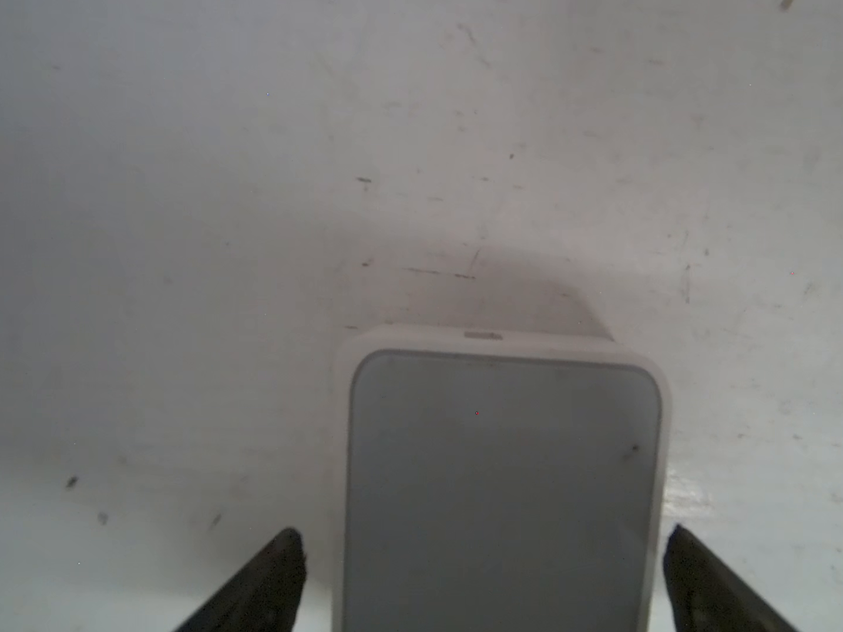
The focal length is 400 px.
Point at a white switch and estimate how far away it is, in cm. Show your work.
Pixel: (500, 513)
Endpoints: (335, 502), (662, 505)
Size in the image = sqrt((662 - 335)^2 + (505 - 502)^2) = 327 px
True size ≈ 7.0 cm
Distance = focal length * true size / size in the image = 400 * 7.0 / 327 = 8.6 cm
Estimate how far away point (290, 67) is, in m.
0.093
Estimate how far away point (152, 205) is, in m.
0.096
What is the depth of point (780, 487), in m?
0.107
